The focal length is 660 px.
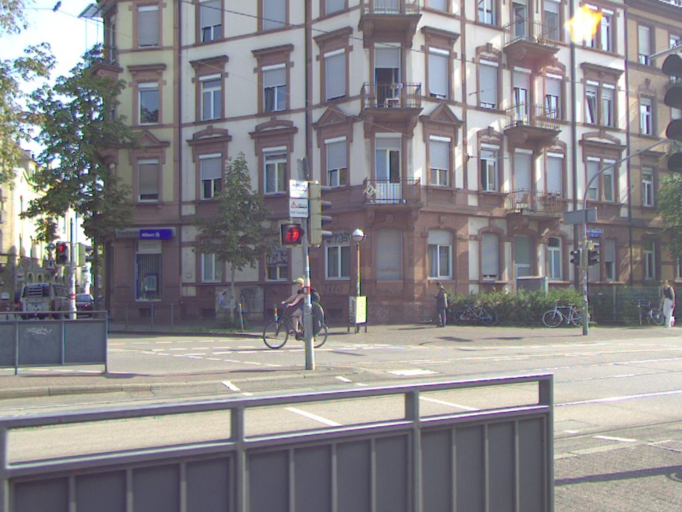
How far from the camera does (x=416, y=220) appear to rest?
89.5ft

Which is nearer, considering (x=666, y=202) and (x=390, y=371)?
(x=390, y=371)

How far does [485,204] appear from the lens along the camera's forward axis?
1157 inches

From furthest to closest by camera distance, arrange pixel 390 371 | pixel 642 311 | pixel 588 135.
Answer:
1. pixel 588 135
2. pixel 642 311
3. pixel 390 371

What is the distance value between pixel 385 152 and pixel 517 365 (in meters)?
16.5

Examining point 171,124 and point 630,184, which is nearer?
point 171,124

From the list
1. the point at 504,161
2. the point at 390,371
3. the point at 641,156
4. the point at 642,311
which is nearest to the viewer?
the point at 390,371

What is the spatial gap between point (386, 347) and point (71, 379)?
8.28 metres

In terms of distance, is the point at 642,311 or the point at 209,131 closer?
the point at 642,311

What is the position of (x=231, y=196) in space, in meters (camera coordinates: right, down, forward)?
(-4.17, -2.16, 24.89)

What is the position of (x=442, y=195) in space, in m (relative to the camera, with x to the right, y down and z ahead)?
(4.24, -2.44, 28.04)

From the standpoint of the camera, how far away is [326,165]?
2845cm

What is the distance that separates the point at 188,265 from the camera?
101 ft

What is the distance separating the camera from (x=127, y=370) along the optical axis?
414 inches

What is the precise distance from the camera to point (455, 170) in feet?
93.6

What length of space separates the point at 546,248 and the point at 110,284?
69.9 feet

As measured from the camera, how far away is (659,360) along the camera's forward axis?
13076 mm

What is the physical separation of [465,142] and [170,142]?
1366 cm

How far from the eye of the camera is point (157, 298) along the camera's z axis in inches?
1209

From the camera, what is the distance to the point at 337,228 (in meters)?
27.9

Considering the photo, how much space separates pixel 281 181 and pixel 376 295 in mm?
9249

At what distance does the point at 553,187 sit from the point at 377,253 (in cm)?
913

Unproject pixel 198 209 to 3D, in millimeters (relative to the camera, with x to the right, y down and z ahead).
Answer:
(-6705, -2082, 30474)
